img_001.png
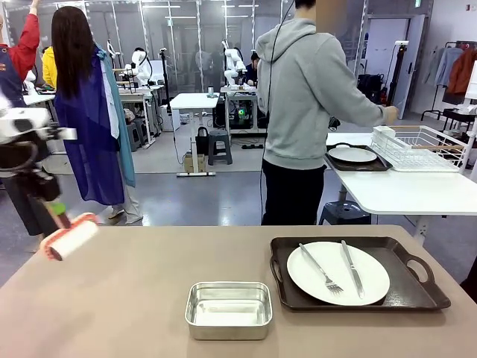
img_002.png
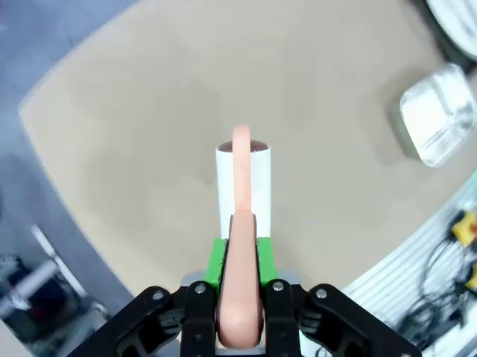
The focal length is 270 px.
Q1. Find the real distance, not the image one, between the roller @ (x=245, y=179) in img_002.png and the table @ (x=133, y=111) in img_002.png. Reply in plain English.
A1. Estimated: 27.7 centimeters.

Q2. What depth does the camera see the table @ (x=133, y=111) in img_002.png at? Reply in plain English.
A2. Roughly 37.5 centimeters from the viewpoint.

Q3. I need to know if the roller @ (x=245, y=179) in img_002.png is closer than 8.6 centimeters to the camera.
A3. nope

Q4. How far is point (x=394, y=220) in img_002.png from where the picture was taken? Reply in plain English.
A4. The depth is 42.1 centimeters.

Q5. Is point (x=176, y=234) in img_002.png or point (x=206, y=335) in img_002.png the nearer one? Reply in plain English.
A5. It's point (x=206, y=335) in img_002.png.

